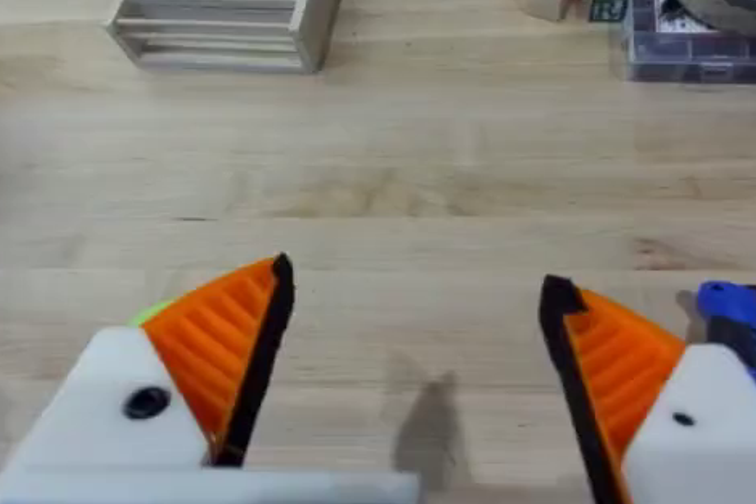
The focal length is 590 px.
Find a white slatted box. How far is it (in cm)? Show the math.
Pixel: (227, 8)
Edges: (110, 20), (333, 20)
Span in the image = 333 - 110 = 223 px
True span ~ 19.7 cm
Depth = focal length * true span / span in the image = 590 * 19.7 / 223 = 52.1 cm
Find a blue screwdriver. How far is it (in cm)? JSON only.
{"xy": [740, 330], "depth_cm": 37.0}
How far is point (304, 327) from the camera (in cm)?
44.0
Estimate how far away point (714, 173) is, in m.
0.453
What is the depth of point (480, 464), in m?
0.389
